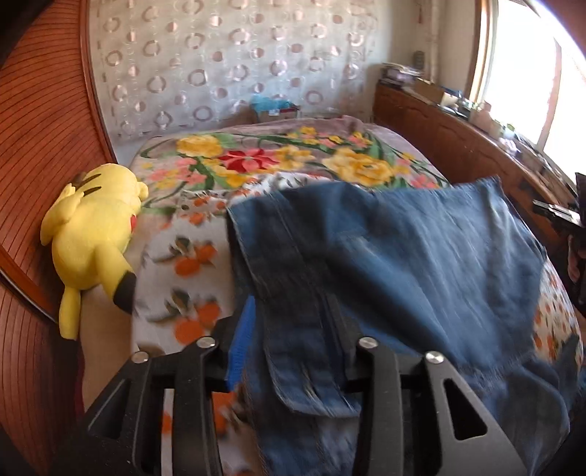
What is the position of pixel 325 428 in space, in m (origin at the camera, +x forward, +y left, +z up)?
(0.110, -0.024, -0.117)

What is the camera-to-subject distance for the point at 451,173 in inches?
47.88

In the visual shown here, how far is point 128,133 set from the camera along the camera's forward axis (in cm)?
131.2

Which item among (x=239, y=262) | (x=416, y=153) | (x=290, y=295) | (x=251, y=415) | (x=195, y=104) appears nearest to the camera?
(x=251, y=415)

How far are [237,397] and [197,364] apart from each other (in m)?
0.083

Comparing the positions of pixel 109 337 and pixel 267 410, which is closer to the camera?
pixel 267 410

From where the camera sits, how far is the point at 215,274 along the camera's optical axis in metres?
0.186

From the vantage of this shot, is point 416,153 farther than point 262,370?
Yes

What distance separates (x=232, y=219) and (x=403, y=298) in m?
0.174

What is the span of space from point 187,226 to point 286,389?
7.25 inches

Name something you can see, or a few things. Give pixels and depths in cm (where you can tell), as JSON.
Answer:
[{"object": "wooden slatted wall", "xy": [40, 153]}, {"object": "yellow plush toy", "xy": [91, 234]}, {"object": "orange-print white sheet", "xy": [183, 278], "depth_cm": 18.1}]

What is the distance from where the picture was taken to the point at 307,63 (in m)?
1.353

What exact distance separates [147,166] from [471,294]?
0.980m

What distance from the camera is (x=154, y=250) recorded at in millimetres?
201

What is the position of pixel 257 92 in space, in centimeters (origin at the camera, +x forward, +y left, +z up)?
(145.6, 24.2, 120.5)

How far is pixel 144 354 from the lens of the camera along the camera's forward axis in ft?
0.219

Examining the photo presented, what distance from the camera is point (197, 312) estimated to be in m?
0.162

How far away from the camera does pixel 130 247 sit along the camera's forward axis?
425 mm
